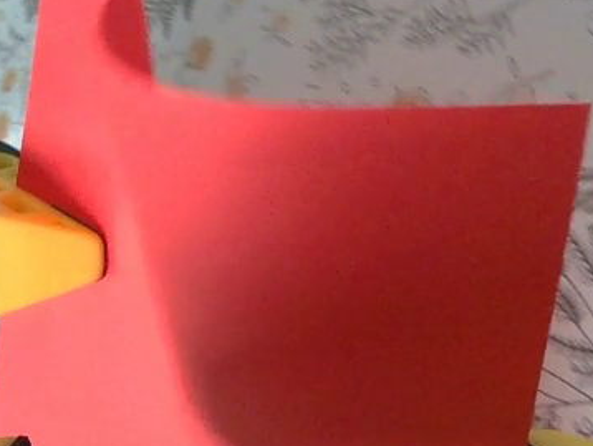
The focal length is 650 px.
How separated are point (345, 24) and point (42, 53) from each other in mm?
155

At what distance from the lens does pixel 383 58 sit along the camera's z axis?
286 millimetres

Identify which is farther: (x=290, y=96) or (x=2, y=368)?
(x=290, y=96)

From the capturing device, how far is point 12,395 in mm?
223

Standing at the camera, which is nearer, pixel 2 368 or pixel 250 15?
pixel 2 368

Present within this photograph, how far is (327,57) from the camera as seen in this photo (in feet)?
1.003

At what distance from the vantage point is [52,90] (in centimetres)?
19.0

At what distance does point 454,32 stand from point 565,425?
6.10 inches

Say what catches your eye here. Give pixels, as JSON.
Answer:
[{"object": "bulging sheet", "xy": [322, 317]}]

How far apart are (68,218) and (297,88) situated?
0.492 feet

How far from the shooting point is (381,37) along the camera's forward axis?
0.288 m

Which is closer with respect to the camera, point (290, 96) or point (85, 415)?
point (85, 415)

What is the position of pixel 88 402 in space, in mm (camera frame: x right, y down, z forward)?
(-68, 59, 209)

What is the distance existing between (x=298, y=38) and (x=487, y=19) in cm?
9.5

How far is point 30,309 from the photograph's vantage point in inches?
8.44

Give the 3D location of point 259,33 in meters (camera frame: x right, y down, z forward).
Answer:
(-0.020, -0.098, 0.335)

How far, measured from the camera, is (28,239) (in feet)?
0.605

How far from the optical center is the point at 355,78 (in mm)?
294
